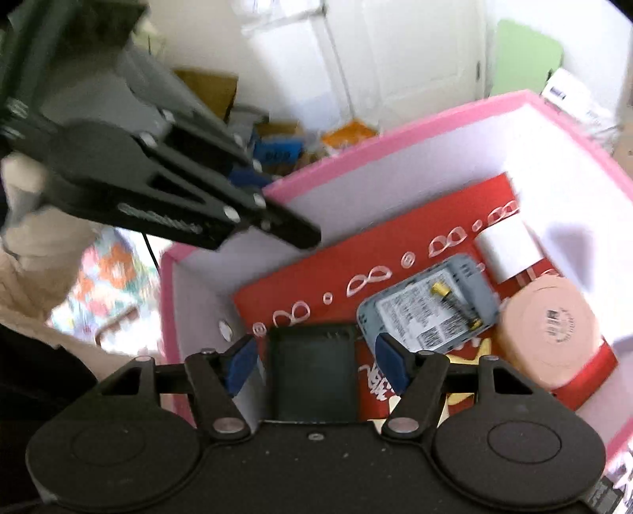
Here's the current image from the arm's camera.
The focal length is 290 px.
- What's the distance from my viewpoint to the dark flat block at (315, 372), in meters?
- Approx. 0.185 m.
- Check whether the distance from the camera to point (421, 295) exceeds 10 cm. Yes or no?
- Yes.
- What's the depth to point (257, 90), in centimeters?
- Approx. 96.5 cm.
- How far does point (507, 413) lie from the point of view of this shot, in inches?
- Approx. 2.1 in.
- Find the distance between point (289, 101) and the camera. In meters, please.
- Approx. 1.041 m.
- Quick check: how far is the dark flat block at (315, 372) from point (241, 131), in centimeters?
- Approx. 101.9 cm.
